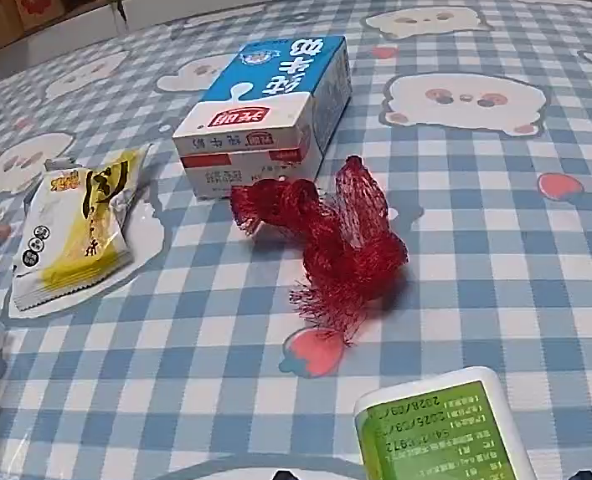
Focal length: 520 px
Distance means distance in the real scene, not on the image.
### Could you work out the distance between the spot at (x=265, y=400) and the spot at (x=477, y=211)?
The actual distance between the spot at (x=265, y=400) and the spot at (x=477, y=211) is close to 12.8 centimeters.

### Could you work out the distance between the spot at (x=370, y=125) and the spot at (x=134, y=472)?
The actual distance between the spot at (x=370, y=125) and the spot at (x=134, y=472) is close to 22.0 centimeters.

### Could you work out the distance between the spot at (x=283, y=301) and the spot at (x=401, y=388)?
The actual distance between the spot at (x=283, y=301) and the spot at (x=401, y=388) is close to 9.3 centimeters.

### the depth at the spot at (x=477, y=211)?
The z-distance from the camera to the spot at (x=477, y=211) is 22.7 centimeters.

